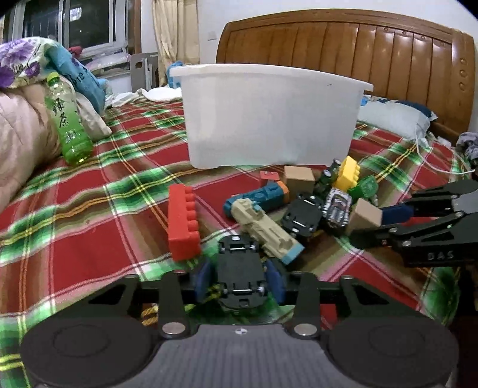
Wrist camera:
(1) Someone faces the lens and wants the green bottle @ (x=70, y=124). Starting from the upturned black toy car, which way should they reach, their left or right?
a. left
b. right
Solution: b
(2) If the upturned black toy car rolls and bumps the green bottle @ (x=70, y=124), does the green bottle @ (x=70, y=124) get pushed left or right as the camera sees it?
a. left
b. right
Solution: a
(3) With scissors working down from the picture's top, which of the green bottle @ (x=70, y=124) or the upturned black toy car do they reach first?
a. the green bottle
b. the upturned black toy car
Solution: a
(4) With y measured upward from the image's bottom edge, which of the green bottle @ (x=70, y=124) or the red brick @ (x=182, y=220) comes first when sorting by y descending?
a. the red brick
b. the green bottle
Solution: b
